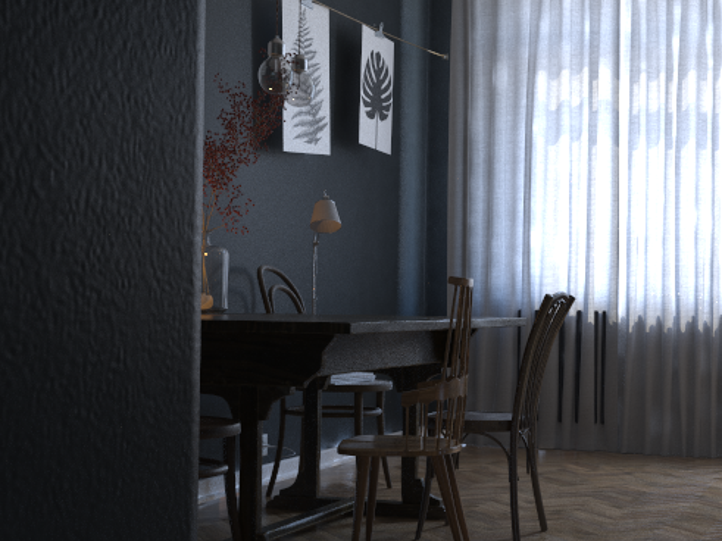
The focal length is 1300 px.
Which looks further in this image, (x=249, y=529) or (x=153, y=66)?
(x=249, y=529)

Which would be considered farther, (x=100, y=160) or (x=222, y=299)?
(x=222, y=299)

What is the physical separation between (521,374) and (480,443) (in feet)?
9.56

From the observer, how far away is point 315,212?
4841mm

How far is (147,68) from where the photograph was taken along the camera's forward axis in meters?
1.42

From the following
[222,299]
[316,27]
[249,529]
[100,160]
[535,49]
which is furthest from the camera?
[535,49]

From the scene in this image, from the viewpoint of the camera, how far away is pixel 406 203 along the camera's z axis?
7084 millimetres

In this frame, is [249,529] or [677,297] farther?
[677,297]

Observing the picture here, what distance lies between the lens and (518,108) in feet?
23.0

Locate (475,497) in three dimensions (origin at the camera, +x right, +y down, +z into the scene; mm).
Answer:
(457, 905, 5155)

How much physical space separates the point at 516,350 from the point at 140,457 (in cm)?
568

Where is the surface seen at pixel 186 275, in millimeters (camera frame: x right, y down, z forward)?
(-195, 6, 1490)

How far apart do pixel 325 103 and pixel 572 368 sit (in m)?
2.02

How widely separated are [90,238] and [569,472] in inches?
191

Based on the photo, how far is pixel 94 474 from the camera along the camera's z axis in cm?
133

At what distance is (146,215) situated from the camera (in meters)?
1.42

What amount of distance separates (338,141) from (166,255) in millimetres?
4847

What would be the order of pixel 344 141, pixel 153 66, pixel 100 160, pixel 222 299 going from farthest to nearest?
pixel 344 141, pixel 222 299, pixel 153 66, pixel 100 160

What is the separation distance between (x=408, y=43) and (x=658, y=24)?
1300 millimetres

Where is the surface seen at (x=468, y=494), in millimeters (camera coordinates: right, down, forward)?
(434, 906, 5232)

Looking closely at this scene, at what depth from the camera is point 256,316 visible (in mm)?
4087

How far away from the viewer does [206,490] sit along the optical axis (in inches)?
200

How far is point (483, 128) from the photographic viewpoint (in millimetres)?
7033
